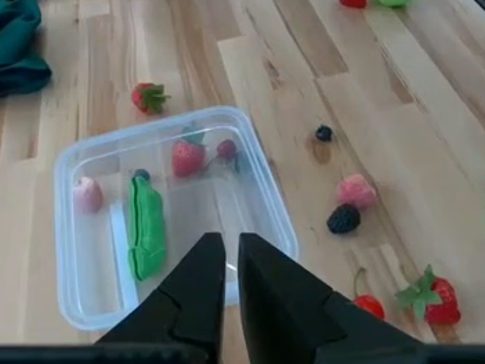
Prompt: If the jaws kept going straight ahead, would they pass within 0.04 metres of the red strawberry near (187, 157)? (yes/no)
Response: no

